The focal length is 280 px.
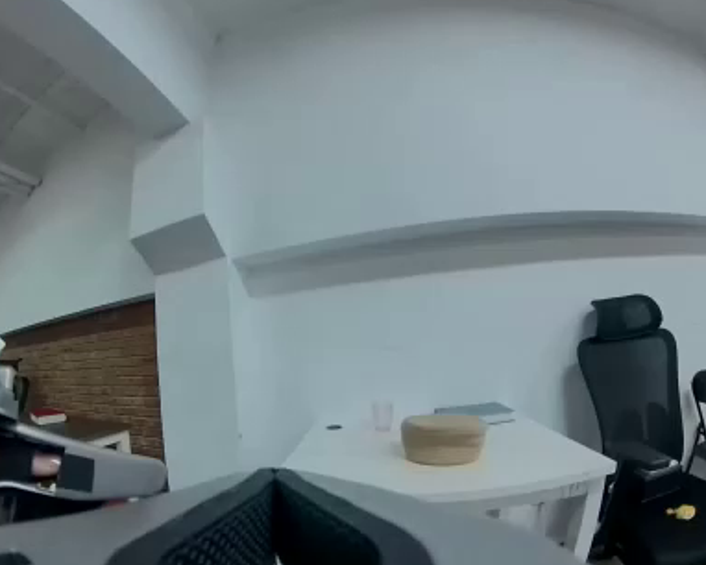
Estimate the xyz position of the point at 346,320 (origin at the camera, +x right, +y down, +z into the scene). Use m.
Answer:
(-0.024, 0.158, 1.179)

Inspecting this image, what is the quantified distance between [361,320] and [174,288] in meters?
0.841

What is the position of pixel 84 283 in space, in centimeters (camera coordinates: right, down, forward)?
(-161.6, -6.6, 121.1)

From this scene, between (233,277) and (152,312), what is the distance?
642 millimetres

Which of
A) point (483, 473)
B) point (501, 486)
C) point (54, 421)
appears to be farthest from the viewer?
point (54, 421)

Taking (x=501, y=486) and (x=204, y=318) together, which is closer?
(x=501, y=486)

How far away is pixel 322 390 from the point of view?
111.4 cm

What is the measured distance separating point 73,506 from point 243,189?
4.210 ft

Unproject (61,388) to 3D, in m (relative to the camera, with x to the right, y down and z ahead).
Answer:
(-2.056, 0.704, 1.196)

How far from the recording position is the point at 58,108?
4.452 feet

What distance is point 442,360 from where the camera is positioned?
1120mm

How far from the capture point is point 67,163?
151.7 centimetres

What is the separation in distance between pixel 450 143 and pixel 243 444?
58.65 inches

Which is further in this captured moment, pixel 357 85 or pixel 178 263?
pixel 357 85

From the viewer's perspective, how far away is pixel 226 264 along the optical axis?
1.079 meters

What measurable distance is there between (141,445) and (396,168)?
192.0 centimetres

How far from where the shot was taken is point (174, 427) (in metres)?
0.921

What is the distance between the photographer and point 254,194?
116.5 cm

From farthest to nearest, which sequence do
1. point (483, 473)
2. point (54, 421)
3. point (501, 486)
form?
point (54, 421), point (483, 473), point (501, 486)

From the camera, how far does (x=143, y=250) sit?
1.025 meters

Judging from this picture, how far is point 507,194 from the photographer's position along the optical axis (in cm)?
109.7

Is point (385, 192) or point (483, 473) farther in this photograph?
point (385, 192)

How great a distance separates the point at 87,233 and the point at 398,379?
2.025 m
